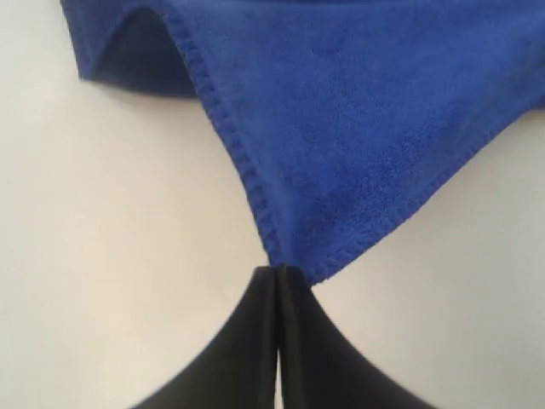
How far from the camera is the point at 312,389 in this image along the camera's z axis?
6.3cm

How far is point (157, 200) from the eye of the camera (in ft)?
0.671

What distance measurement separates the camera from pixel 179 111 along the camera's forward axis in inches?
7.84

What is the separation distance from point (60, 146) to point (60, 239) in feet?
0.144

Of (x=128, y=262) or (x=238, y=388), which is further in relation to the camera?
(x=128, y=262)

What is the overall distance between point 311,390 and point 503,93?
0.201 meters

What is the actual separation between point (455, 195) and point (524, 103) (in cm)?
5.8

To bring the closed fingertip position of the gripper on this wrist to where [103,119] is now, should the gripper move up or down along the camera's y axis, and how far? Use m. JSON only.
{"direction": "up", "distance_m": 0.062}

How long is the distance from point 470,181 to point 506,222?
3.2 centimetres

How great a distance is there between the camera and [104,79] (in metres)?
0.191

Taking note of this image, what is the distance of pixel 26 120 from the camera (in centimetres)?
19.0

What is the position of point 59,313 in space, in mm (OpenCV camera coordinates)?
(-103, 62, 205)

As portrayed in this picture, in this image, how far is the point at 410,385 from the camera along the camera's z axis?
24.1 cm

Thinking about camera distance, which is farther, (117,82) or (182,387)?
(117,82)

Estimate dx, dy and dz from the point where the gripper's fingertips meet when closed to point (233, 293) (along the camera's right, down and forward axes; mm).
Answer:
(-21, 24, 98)

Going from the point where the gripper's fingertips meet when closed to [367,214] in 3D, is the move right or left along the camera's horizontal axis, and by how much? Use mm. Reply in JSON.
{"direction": "right", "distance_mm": 36}

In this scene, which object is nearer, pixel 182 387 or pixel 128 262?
pixel 182 387

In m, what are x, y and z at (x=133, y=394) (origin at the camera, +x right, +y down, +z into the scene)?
(-0.071, 0.107, 0.218)

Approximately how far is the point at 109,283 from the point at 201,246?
0.156 ft

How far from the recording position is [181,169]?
0.667 ft

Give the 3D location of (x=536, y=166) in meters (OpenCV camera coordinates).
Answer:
(0.145, -0.011, 0.231)

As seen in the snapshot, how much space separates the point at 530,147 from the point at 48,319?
0.264 metres

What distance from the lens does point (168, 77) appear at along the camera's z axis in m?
0.193

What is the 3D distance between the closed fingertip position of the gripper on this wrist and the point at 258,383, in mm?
54

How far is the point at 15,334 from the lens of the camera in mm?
203
